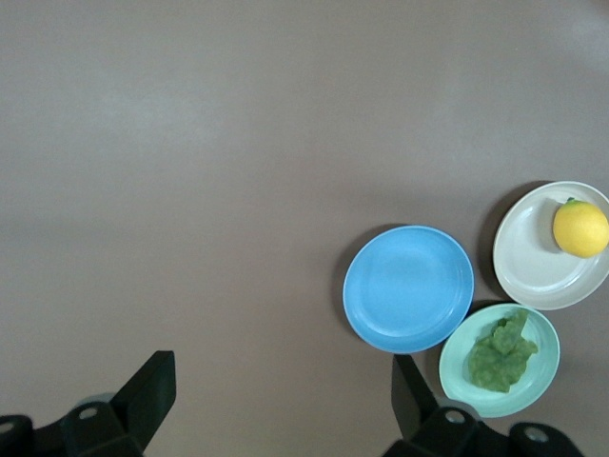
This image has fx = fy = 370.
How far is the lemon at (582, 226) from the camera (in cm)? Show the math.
Physical size ≈ 7.4 cm
Opposite edges: (575, 255), (588, 203)
Size in the image = √((588 − 575)² + (255 − 203)²) = 54 px
Depth = focal length × physical size ÷ size in the image = 370 × 7.4 ÷ 54 = 50.7 cm
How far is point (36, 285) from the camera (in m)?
0.53
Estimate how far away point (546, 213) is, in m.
0.55
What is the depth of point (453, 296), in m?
0.56
